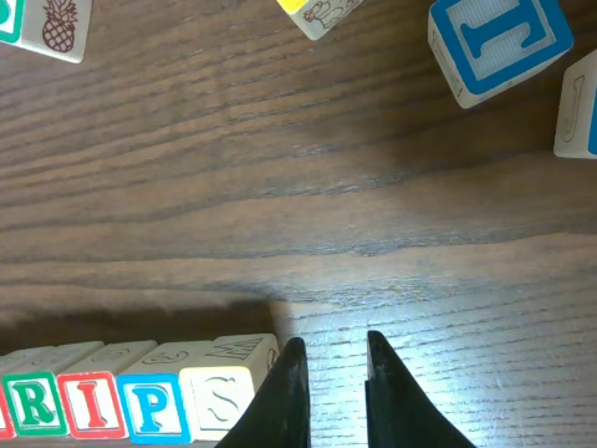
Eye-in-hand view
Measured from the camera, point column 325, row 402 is 17.5 cm away.
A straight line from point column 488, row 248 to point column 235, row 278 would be 10.5 cm long.
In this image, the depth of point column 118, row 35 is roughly 17.9 cm.
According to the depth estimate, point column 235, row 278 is 17.9 cm from the camera.
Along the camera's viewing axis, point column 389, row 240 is 15.7 cm out.
